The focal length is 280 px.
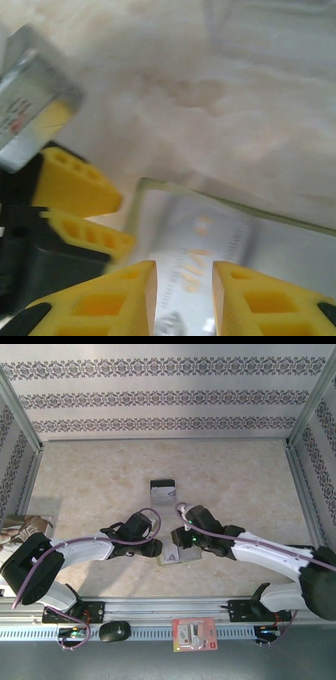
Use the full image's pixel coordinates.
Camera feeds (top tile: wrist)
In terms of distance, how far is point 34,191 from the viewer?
0.168 meters

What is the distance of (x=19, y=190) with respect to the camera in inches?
6.45

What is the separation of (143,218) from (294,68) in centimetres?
14.7

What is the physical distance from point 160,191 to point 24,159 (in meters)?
0.103

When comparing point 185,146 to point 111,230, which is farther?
point 185,146

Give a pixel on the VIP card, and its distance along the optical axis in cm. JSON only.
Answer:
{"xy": [198, 245], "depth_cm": 17.1}

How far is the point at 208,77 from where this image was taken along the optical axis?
211mm

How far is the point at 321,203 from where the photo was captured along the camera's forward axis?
0.160 metres

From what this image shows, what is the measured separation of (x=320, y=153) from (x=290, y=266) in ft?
0.235

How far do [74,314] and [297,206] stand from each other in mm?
145

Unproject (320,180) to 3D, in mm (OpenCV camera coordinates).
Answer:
(94, 8, 163)

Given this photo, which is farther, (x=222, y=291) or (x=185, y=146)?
(x=185, y=146)

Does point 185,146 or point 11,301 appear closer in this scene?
point 11,301

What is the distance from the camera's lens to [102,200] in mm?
192

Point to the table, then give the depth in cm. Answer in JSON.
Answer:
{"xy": [176, 126], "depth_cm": 21.3}

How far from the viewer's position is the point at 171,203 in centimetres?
18.9

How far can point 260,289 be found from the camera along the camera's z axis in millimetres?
69

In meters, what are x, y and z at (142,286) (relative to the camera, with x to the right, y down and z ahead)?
(-0.007, 0.031, 0.072)

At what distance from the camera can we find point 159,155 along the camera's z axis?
0.213m
